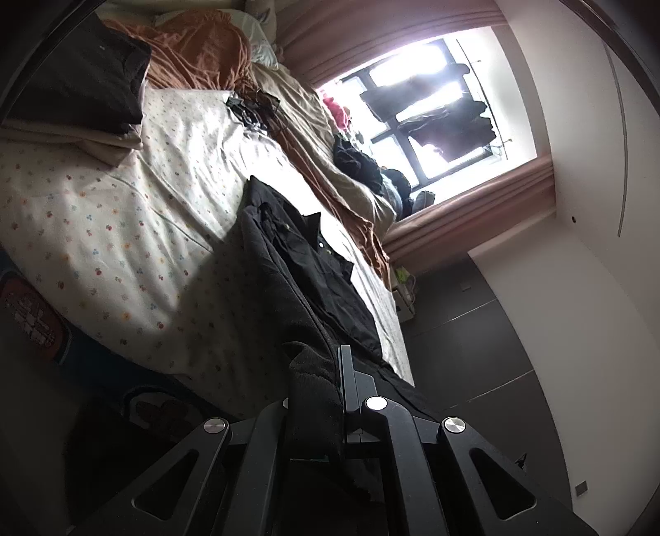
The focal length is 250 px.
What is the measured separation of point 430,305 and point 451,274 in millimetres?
391

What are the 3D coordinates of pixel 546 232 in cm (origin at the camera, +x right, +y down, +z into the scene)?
(213.3, -53.4, 179.0)

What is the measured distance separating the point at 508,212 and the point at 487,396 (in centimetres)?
160.0

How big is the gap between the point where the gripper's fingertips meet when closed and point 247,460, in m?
0.081

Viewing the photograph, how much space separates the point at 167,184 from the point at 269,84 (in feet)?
3.267

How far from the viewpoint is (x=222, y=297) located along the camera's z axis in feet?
0.981

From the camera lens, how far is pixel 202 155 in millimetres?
387

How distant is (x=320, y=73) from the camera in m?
1.194

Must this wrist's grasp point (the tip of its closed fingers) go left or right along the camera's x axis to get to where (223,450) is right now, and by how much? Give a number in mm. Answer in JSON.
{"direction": "left", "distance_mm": 31}

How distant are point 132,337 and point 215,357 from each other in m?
0.096

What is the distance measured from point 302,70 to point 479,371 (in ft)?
7.715

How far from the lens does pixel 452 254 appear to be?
7.038 ft

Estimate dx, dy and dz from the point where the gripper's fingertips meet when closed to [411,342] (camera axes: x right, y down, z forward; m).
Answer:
(0.655, 0.431, 1.838)

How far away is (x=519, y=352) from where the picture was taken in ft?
4.546

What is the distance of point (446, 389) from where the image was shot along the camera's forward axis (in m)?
1.549

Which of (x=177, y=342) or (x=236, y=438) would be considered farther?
(x=177, y=342)

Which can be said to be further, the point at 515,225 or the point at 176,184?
the point at 515,225

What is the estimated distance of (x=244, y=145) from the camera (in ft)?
1.950

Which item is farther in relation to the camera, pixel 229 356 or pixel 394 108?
pixel 394 108

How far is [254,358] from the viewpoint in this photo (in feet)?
0.947

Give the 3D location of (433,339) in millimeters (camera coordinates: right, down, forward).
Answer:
(812, 428, 1878)

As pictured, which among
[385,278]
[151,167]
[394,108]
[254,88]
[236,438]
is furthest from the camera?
[394,108]

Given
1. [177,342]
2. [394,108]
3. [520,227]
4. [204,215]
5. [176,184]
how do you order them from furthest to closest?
[520,227] → [394,108] → [204,215] → [176,184] → [177,342]

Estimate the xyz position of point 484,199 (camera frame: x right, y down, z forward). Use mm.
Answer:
(1260, -714, 1718)

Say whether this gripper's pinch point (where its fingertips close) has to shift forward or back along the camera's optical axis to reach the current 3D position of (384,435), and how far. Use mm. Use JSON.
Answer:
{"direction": "back", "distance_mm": 60}

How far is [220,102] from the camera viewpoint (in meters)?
0.540

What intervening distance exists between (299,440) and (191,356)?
0.201 meters
